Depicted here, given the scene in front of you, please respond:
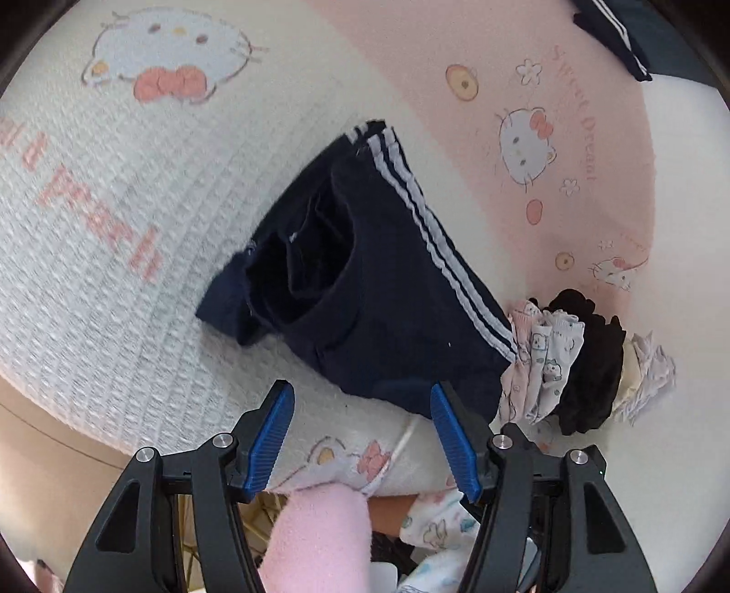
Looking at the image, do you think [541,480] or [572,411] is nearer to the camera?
[541,480]

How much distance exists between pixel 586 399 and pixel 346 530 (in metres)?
0.466

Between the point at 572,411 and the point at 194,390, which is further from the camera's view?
the point at 572,411

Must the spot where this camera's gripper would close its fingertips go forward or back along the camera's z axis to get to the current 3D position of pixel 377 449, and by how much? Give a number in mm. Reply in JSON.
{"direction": "forward", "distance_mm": 70}

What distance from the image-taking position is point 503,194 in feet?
1.312

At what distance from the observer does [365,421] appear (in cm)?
19.3

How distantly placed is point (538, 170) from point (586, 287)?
373 mm

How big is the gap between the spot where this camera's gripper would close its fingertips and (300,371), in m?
0.047

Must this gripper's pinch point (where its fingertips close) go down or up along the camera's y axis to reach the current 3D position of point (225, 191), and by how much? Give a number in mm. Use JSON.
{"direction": "up", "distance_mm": 97}

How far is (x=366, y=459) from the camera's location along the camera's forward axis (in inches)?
7.59

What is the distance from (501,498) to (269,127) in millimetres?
205

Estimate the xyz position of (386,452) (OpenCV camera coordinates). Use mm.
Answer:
(20, 118, 208)

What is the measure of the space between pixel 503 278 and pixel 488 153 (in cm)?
19.7

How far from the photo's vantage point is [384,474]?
205mm

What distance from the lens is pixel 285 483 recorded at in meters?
0.147

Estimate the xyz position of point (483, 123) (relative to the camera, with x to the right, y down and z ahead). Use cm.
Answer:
(18.1, -27.7, 32.7)

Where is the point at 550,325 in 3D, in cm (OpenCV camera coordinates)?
(26.0, 2.4, 32.5)

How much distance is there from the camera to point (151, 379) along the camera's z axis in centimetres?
10.3

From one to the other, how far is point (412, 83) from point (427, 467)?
422 mm

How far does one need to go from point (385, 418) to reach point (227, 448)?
0.159 m

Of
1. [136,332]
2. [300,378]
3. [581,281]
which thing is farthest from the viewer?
[581,281]

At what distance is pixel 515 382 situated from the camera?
328mm

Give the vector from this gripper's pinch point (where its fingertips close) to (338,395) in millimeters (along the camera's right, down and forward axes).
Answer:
(-16, 22, 47)

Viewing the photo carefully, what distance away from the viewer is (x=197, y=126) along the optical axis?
0.113 m

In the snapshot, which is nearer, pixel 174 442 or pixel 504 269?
pixel 174 442

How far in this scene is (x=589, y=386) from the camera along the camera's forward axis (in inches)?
14.00

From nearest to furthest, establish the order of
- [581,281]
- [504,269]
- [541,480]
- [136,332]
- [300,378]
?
[541,480] < [136,332] < [300,378] < [504,269] < [581,281]
